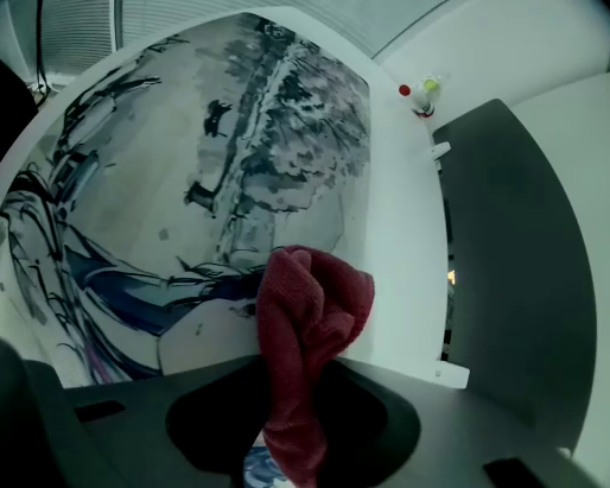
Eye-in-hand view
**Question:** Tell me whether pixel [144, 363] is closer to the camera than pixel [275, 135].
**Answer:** yes

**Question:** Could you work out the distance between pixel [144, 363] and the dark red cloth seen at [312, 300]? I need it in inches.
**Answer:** approx 4.1 in

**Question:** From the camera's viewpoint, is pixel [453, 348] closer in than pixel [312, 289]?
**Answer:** no

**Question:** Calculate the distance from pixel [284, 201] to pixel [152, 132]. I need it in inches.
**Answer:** They're about 4.5 in apart.

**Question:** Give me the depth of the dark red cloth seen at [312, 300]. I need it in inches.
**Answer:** It's about 3.3 in away.

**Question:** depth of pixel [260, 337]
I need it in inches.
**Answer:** I'd estimate 3.2 in.

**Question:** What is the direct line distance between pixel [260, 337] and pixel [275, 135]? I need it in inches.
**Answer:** approx 6.4 in

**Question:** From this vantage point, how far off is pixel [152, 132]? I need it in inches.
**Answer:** About 3.8 in from the camera.

